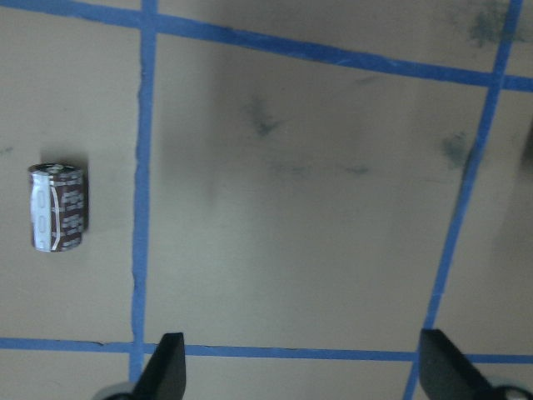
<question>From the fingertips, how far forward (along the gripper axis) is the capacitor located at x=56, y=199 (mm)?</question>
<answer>77mm</answer>
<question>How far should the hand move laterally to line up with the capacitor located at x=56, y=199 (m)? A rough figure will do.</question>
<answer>Left 0.14m</answer>
